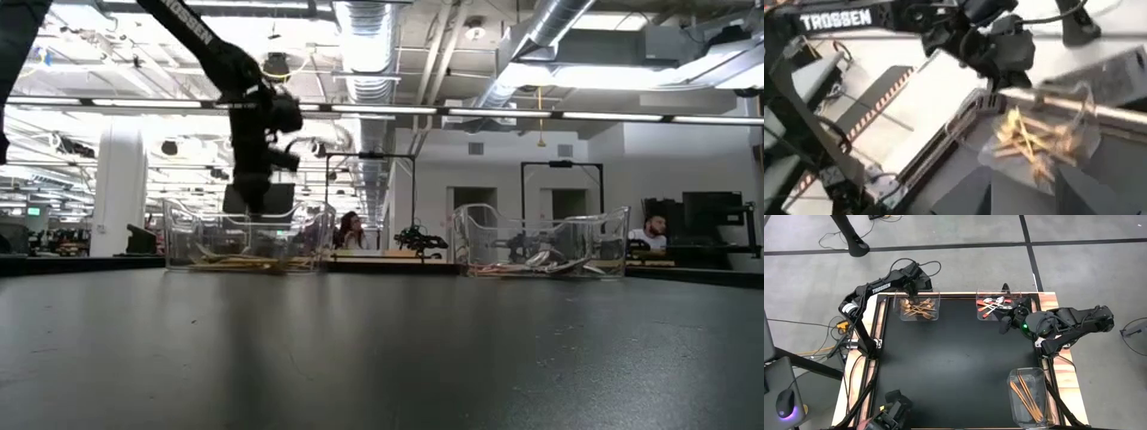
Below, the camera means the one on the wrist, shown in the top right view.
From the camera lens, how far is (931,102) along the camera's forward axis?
108.60 inches

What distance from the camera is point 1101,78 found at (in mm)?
1103

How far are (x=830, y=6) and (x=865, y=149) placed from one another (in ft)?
7.747

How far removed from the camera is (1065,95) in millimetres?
708

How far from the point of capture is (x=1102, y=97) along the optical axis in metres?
1.039

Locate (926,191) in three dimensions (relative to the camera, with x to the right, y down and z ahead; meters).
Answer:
(-0.059, 0.178, 0.761)

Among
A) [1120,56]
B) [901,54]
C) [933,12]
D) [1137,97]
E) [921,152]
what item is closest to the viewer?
[933,12]

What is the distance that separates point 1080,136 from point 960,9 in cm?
30.9

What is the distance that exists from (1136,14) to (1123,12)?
0.106 m

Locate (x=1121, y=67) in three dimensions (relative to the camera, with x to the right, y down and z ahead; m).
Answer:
(0.528, -0.128, 1.095)

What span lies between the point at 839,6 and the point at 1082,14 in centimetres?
205.5

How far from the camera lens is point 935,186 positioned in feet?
2.485

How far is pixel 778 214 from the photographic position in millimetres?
999

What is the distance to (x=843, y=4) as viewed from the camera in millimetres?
519

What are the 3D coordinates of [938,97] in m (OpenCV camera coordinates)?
(-0.118, -0.078, 2.768)

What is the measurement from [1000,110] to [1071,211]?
735 millimetres

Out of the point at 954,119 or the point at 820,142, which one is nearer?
the point at 820,142

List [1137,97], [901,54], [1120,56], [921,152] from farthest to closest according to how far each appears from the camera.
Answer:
[901,54]
[1120,56]
[1137,97]
[921,152]

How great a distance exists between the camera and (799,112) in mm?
587

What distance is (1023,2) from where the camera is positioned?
3.262 m

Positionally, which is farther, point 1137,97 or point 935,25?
point 1137,97

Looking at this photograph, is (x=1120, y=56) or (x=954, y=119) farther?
(x=1120, y=56)

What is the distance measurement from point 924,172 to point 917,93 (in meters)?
2.244
